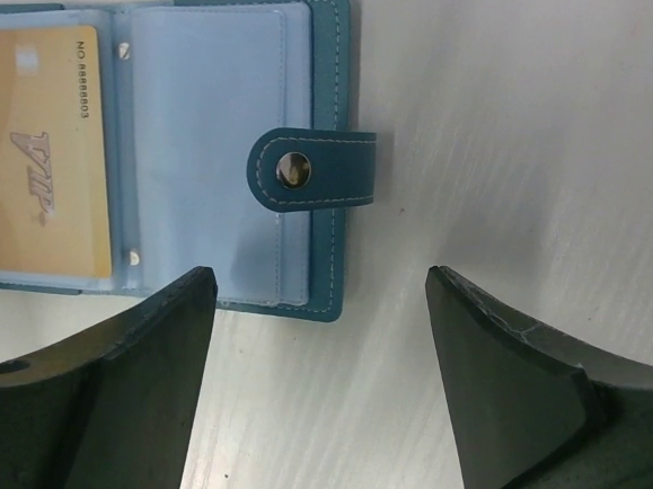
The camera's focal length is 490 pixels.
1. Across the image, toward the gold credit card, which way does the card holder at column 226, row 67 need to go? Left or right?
Left
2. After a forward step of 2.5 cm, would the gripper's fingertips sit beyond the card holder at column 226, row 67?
No
